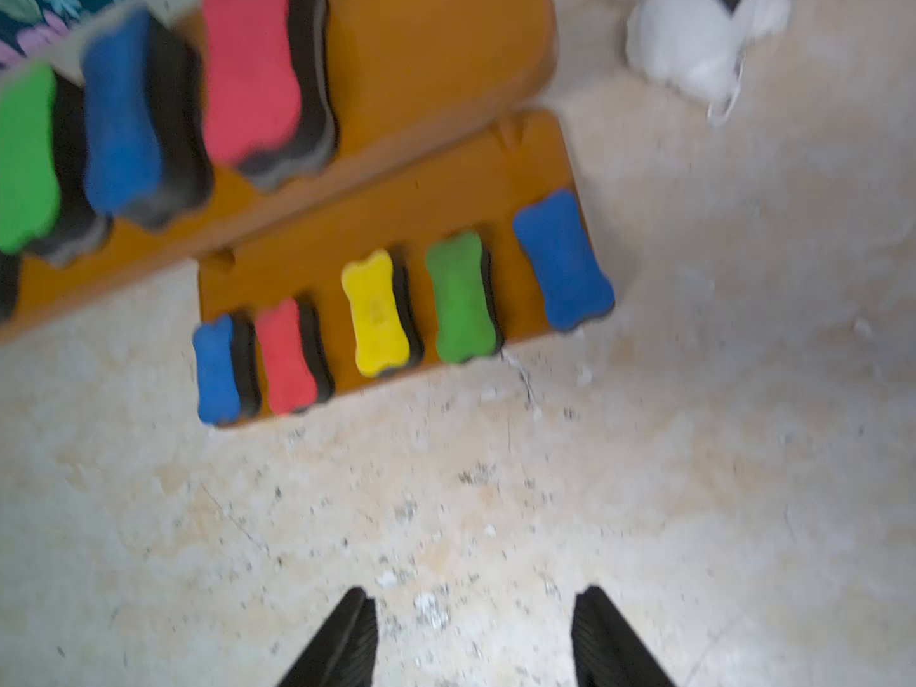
fingertips to the dark red eraser at (286, 324), forward component along the tool axis only? Use cm. about 20.1 cm
is the dark red eraser at (286, 324) on the gripper's right side
Yes or no? no
For alignment with the blue end eraser at (578, 293), how much vertical motion in the tool frame does the gripper need? Use cm. 2.0 cm up
Sideways move to line up with the blue end eraser at (578, 293), please. Use cm. 6.1 cm right
Along the tool's pointing axis, how far past the tip is the green eraser at (460, 263)? Use cm. about 18.4 cm
on the wrist cam picture how far up or down is the green eraser at (460, 263) from where the fingers aim
Use cm. 2.7 cm up
If we only count the gripper's forward direction, how far is the blue end eraser at (578, 293) from the fingertips? Use cm. about 15.4 cm
